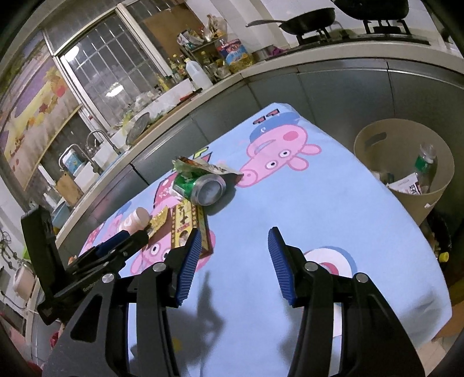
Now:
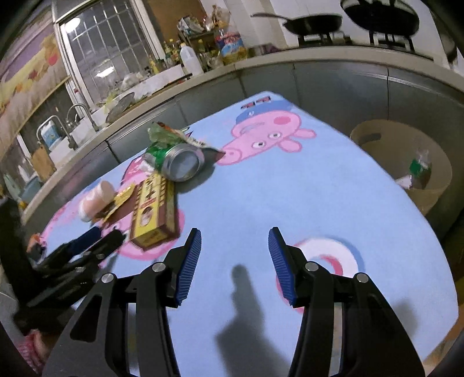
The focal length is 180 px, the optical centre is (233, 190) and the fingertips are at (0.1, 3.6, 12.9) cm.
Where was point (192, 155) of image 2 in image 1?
[215, 184]
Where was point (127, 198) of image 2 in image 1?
[163, 223]
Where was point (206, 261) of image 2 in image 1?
[230, 273]
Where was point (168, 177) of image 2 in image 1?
[197, 203]
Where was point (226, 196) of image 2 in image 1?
[247, 217]
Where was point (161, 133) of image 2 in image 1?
[184, 165]
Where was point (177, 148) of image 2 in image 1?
[201, 179]
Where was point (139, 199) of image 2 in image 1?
[174, 223]
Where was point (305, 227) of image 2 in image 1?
[311, 239]
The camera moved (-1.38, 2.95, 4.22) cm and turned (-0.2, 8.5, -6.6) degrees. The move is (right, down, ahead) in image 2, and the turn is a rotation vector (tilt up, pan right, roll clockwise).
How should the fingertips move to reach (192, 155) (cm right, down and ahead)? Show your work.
Same point in image 1: (215, 184)
Lens distortion: small
Corrected for the turn = (215, 184) rotated by (0.2, -8.5, 6.6) degrees = (188, 180)
Parallax in y = 180 - 155 = 25 px
Pixels from centre = 180 - 190 = -10 px
Depth = (focal length * move down - pixels from centre * move ahead) / parallax = (180 * 2.95 - (-10) * 4.22) / 25 = (531 - (-42.2)) / 25 = 573.2 / 25 = 22.9 cm
Right of the camera ≈ -5.4 cm
Down from the camera ≈ -4.6 cm
Offset = (right, down, depth) - fingertips = (-5.4, -4.6, 22.9) - (0.1, 3.6, 12.9) = (-5.5, -8.2, 10.0) cm
Is that point where the fingertips would close? no
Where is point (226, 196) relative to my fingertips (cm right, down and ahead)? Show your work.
Same point in image 1: (247, 217)
Lens distortion: small
Corrected for the turn = (247, 217) rotated by (0.2, -8.5, 6.6) degrees = (217, 216)
Parallax in y = 216 - 196 = 20 px
Pixels from centre = 216 - 190 = 26 px
Depth = (focal length * move down - pixels from centre * move ahead) / parallax = (180 * 2.95 - 26 * 4.22) / 20 = (531 - 109.72) / 20 = 421.28 / 20 = 21.1 cm
Right of the camera = (x - centre x) * depth / focal length = (226 - 233) * 21.1 / 180 = -0.8 cm
Down from the camera = (y - centre y) * depth / focal length = (196 - 190) * 21.1 / 180 = 0.7 cm
Offset = (right, down, depth) - fingertips = (-0.8, 0.7, 21.1) - (0.1, 3.6, 12.9) = (-0.9, -2.9, 8.2) cm
Is that point where the fingertips would close? no
